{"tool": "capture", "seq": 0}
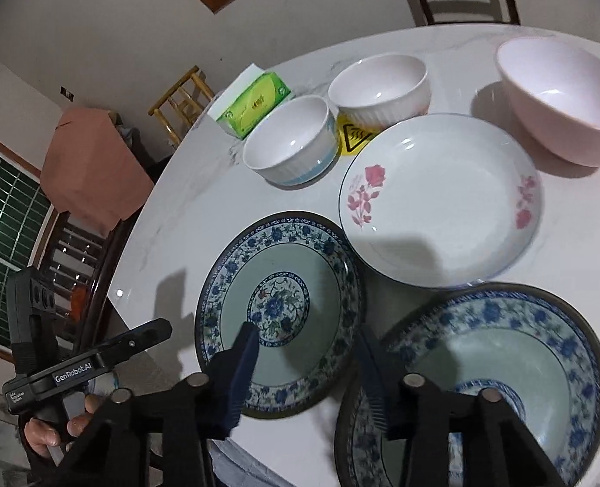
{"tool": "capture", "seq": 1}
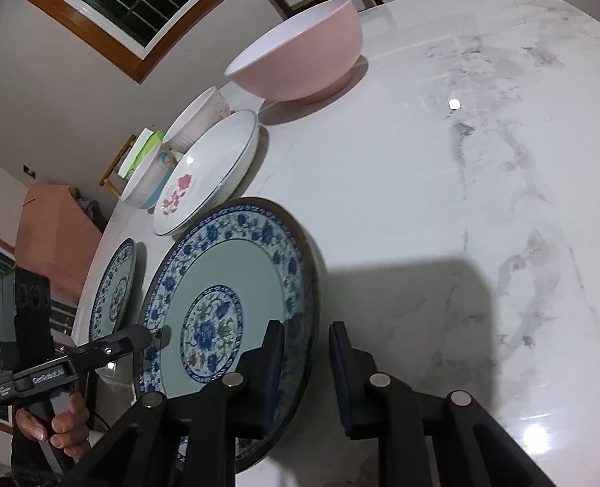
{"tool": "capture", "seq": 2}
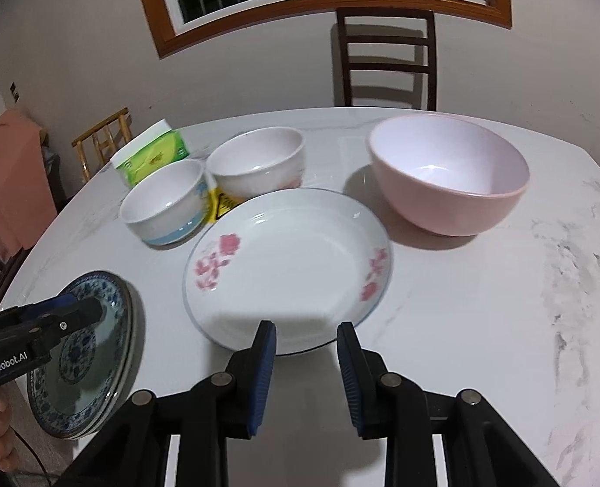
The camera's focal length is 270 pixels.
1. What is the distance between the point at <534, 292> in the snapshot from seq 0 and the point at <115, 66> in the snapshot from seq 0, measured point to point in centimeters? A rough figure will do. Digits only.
221
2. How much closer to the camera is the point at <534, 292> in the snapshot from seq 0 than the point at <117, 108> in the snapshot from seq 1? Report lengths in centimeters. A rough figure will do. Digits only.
107
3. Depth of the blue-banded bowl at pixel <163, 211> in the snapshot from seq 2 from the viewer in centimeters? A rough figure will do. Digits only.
24
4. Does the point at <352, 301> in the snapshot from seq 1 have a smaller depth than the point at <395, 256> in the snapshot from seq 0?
Yes.
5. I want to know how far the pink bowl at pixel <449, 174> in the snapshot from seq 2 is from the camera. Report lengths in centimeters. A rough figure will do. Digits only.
26
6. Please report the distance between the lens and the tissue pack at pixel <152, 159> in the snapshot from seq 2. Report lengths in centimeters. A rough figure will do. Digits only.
42
